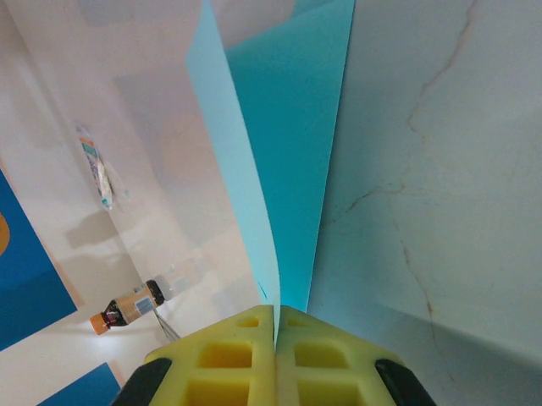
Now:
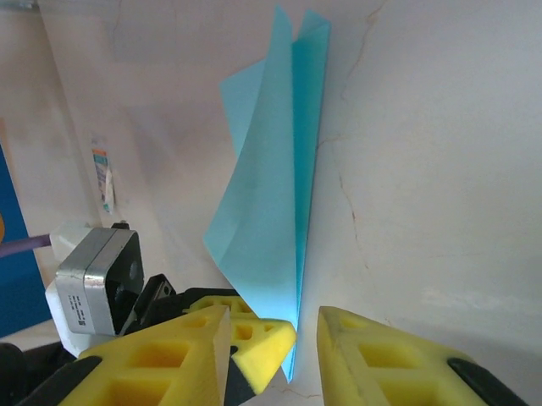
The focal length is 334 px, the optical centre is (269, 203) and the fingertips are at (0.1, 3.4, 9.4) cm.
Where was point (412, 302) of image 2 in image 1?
out of view
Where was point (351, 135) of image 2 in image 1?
[422, 191]
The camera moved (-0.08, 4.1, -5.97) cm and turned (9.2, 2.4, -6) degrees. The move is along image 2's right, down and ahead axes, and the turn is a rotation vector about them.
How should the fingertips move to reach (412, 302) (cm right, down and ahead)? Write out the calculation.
In image 1: out of view, so can't triangulate
Depth by eye ≈ 13.1 cm
Right of the camera = (x − centre x) × depth ÷ focal length = (412 − 269) × 13.1 ÷ 334 = 5.6 cm
Down from the camera = (y − centre y) × depth ÷ focal length = (302 − 203) × 13.1 ÷ 334 = 3.9 cm
Offset = (right, down, depth) − fingertips = (5.6, 3.9, 13.1) − (0.1, 3.4, 9.4) = (5.5, 0.5, 3.7) cm
Would closing now pinch that exact spot? no
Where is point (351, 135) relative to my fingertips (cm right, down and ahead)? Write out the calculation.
In image 1: (422, 191)
Lens distortion: small
With the camera's turn undone = (422, 191) rotated by (-9.2, -2.4, 6) degrees = (405, 260)
Shift in y = 260 − 135 = 125 px
Pixels from centre = 260 − 203 = 57 px
Depth = (focal length × move down − pixels from centre × move ahead) ÷ shift = (334 × 4.1 − 57 × (-5.97)) ÷ 125 = (1369.4 − (-340.29)) ÷ 125 = 1709.69 ÷ 125 = 13.7 cm
Right of the camera = (x − centre x) × depth ÷ focal length = (351 − 269) × 13.7 ÷ 334 = 3.4 cm
Down from the camera = (y − centre y) × depth ÷ focal length = (135 − 203) × 13.7 ÷ 334 = -2.8 cm
Offset = (right, down, depth) − fingertips = (3.4, -2.8, 13.7) − (0.1, 3.4, 9.4) = (3.3, -6.2, 4.3) cm
Would closing now pinch that exact spot? no
